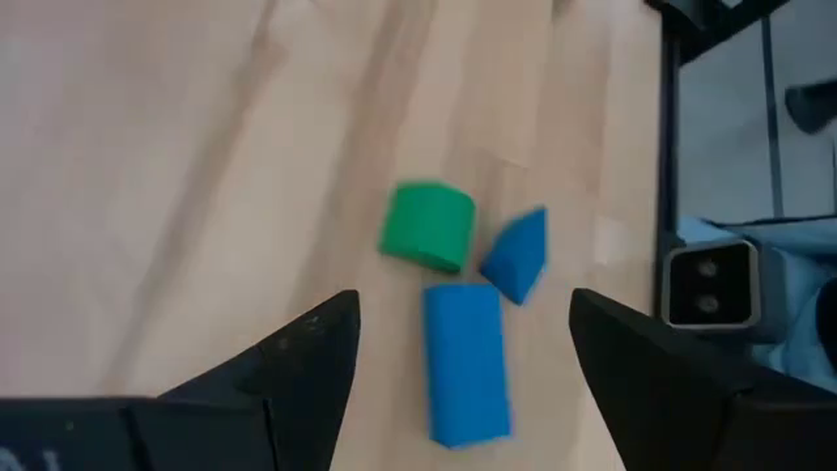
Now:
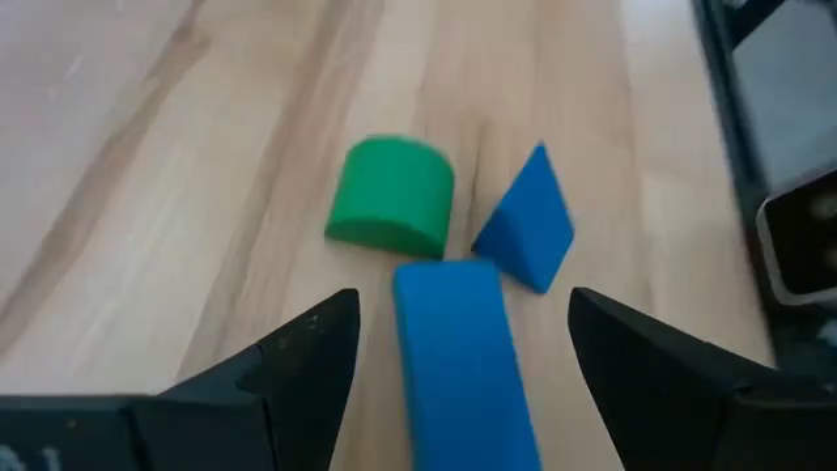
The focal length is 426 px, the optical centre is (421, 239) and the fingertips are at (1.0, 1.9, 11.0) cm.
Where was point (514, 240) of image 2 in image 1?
[510, 270]
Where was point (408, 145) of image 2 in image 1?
[446, 191]
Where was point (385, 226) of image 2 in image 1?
[423, 254]
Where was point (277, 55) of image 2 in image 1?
[339, 79]
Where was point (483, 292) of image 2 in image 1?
[486, 307]
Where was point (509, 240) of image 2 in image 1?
[507, 270]
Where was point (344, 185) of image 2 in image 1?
[395, 216]
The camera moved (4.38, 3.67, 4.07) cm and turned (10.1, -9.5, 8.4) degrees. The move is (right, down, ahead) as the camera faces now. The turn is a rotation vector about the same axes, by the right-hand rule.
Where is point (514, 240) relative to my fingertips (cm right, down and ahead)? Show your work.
In image 1: (510, 270)
Lens distortion: small
Corrected for the turn = (510, 270) rotated by (-10.1, 9.5, -8.4) degrees = (600, 331)
Shift in y = 331 - 240 = 91 px
Pixels from centre = 331 - 239 = 92 px
Depth = (focal length * move down - pixels from centre * move ahead) / shift = (426 * 3.67 - 92 * 4.07) / 91 = (1563.42 - 374.44) / 91 = 1188.98 / 91 = 13.1 cm
Right of the camera = (x - centre x) * depth / focal length = (514 - 421) * 13.1 / 426 = 2.9 cm
Down from the camera = (y - centre y) * depth / focal length = (240 - 239) * 13.1 / 426 = 0.0 cm
Offset = (right, down, depth) - fingertips = (2.9, 0.0, 13.1) - (1.0, 1.9, 11.0) = (1.9, -1.9, 2.1) cm
Between the fingers? no
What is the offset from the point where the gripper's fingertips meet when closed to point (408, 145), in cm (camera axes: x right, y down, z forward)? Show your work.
In image 1: (446, 191)
Lens distortion: small
Corrected for the turn = (446, 191) rotated by (-10.1, 9.5, -8.4) degrees = (516, 258)
Shift in y = 258 - 145 = 113 px
Pixels from centre = 258 - 239 = 19 px
Depth = (focal length * move down - pixels from centre * move ahead) / shift = (426 * 3.67 - 19 * 4.07) / 113 = (1563.42 - 77.33) / 113 = 1486.09 / 113 = 13.2 cm
Right of the camera = (x - centre x) * depth / focal length = (408 - 421) * 13.2 / 426 = -0.4 cm
Down from the camera = (y - centre y) * depth / focal length = (145 - 239) * 13.2 / 426 = -2.9 cm
Offset = (right, down, depth) - fingertips = (-0.4, -2.9, 13.2) - (1.0, 1.9, 11.0) = (-1.4, -4.8, 2.2) cm
Between the fingers? no
